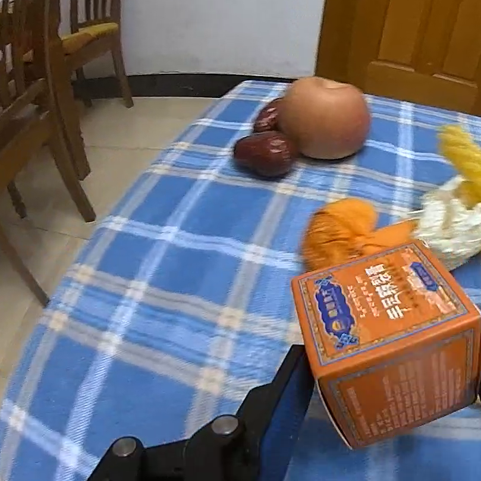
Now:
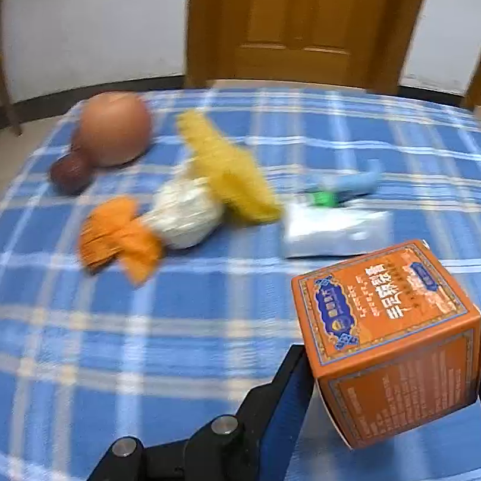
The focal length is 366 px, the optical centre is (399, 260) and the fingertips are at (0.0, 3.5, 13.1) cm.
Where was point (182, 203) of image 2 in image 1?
[470, 227]
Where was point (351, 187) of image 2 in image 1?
out of view
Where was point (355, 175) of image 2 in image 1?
out of view
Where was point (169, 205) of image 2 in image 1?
[446, 224]
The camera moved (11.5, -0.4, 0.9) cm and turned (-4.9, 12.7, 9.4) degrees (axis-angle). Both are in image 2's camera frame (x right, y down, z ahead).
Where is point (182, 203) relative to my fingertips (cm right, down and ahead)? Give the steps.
Match in image 1: (470, 227)
Lens distortion: too large to triangulate
Depth by eye ≈ 18.5 cm
Right of the camera ≈ -12.6 cm
Down from the camera ≈ -3.3 cm
From the fingertips = (right, down, depth) - fingertips = (-12.6, -3.3, 18.5) - (0.0, 3.5, 13.1) = (-12.6, -6.8, 5.4) cm
Between the fingers? no
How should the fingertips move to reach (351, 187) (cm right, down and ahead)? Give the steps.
Match in image 1: out of view, so can't triangulate
Depth by eye ≈ 28.0 cm
Right of the camera = (x - centre x) × depth / focal length = (351 - 399) × 28.0 / 366 = -3.7 cm
Down from the camera = (y - centre y) × depth / focal length = (187 - 260) × 28.0 / 366 = -5.6 cm
From the fingertips = (right, down, depth) - fingertips = (-3.7, -5.6, 28.0) - (0.0, 3.5, 13.1) = (-3.7, -9.1, 14.9) cm
Between the fingers? no
